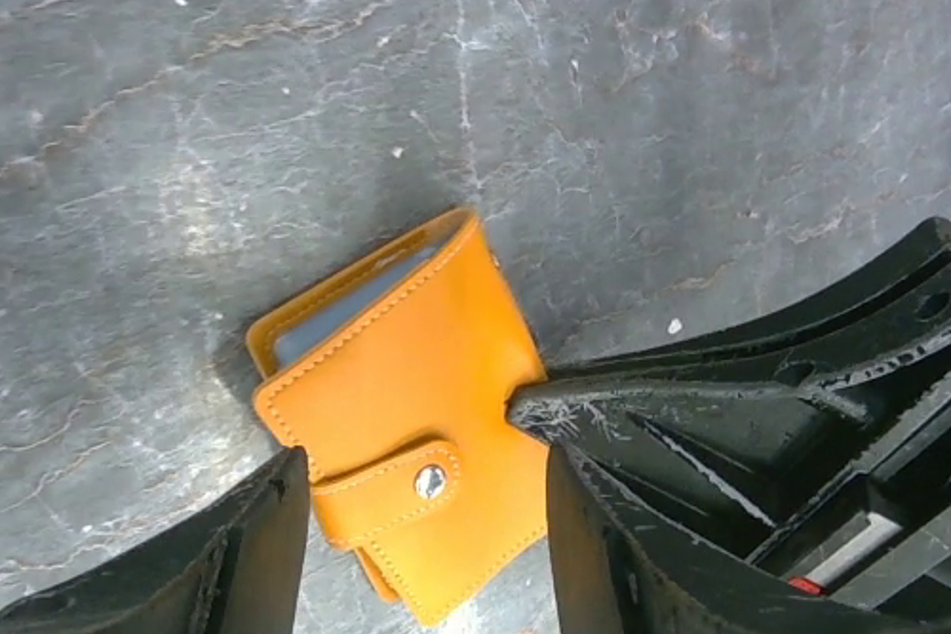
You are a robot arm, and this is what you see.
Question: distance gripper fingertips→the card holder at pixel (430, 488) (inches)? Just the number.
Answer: 2.4

